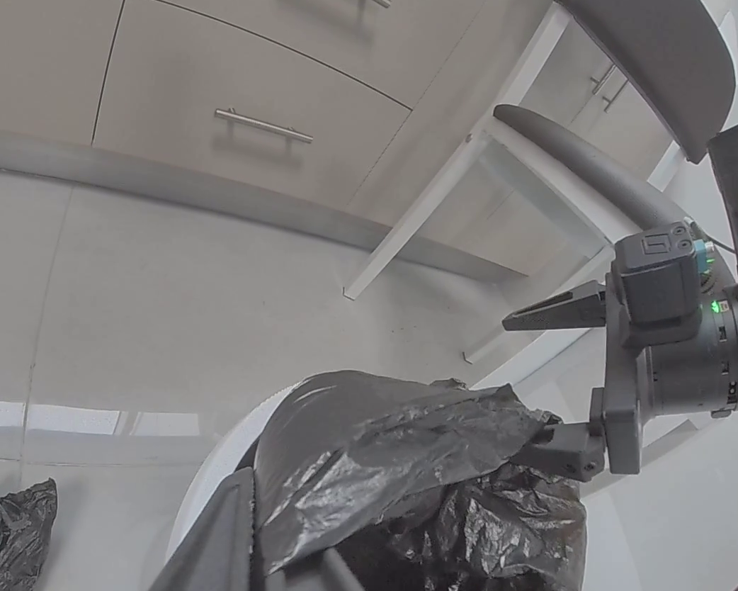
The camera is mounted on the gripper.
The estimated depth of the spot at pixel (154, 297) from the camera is 439 millimeters.
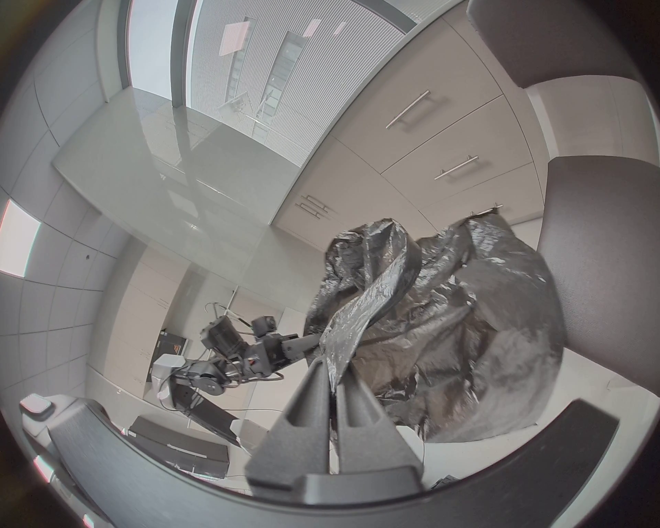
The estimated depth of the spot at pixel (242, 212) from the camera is 1061 millimeters.
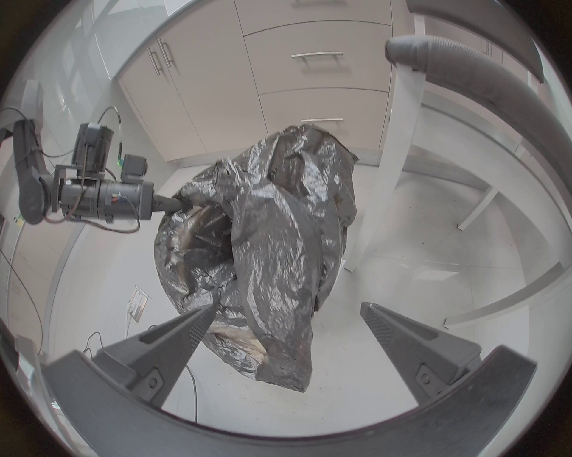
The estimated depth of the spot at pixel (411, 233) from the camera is 419 millimeters.
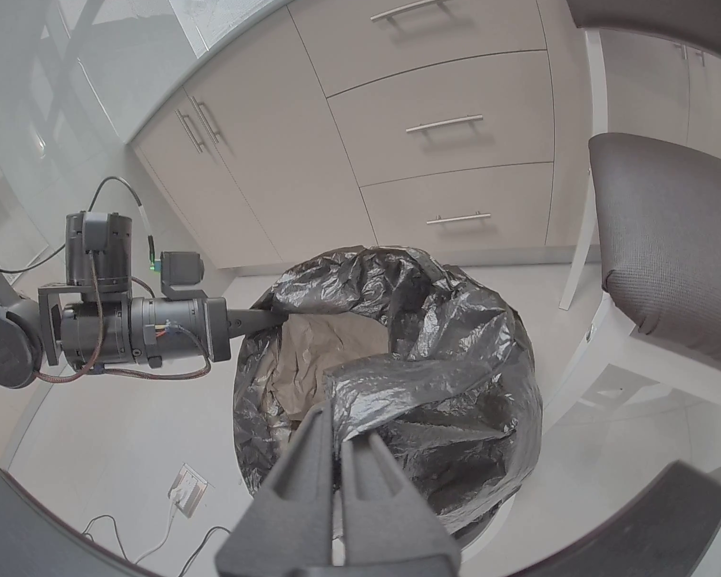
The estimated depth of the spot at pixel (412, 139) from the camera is 467 millimeters.
